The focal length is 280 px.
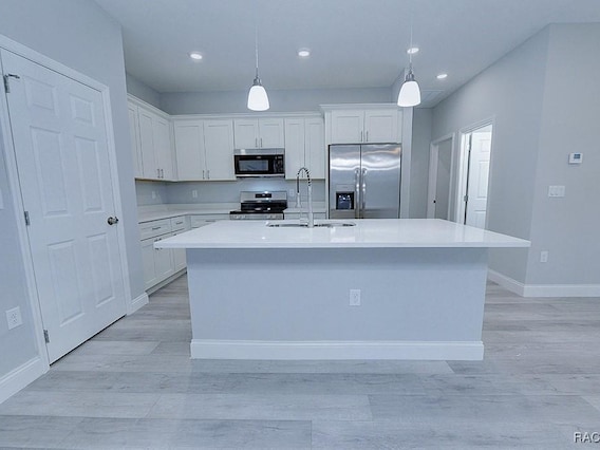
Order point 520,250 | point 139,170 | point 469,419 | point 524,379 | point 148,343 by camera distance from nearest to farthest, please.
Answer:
1. point 469,419
2. point 524,379
3. point 148,343
4. point 520,250
5. point 139,170

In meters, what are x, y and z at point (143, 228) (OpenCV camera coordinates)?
(-1.73, 0.04, 3.14)

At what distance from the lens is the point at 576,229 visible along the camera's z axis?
9.09 ft

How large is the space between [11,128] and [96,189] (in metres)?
0.71

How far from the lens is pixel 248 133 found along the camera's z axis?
433 centimetres

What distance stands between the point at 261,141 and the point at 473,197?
355cm

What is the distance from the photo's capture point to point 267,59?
133 inches

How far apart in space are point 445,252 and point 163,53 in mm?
3619

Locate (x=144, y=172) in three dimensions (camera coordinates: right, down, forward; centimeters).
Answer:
(-200, -68, 366)

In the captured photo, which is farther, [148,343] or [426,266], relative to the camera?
[148,343]

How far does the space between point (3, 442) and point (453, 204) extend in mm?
5353

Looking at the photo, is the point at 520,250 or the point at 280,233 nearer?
the point at 280,233

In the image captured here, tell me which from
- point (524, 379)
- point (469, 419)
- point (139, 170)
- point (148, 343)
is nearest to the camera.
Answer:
point (469, 419)

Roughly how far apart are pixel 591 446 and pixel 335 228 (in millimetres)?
1720

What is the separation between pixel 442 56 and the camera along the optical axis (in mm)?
3257

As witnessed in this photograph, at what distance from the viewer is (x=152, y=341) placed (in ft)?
7.41

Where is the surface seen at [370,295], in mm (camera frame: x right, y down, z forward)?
(489, 484, 1874)

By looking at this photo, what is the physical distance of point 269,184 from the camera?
15.4 feet

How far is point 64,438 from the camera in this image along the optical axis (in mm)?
1402

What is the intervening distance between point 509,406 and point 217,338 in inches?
72.4

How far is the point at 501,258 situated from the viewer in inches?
131

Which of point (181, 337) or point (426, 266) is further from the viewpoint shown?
point (181, 337)

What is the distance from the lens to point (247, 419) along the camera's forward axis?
1.47 metres
